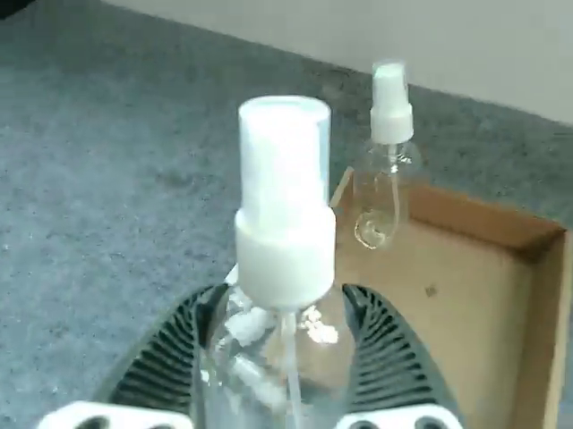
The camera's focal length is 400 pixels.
Is point [377, 399] more than 4 cm from where the picture was taken? Return a boolean. True
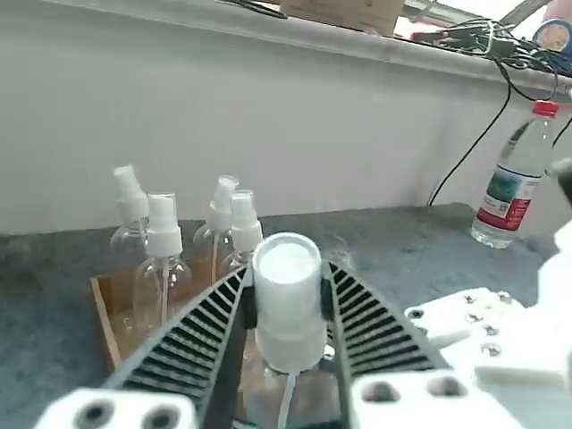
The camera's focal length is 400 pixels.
Is point [173, 15] more than 20 cm from where the picture was taken? Return a boolean. True
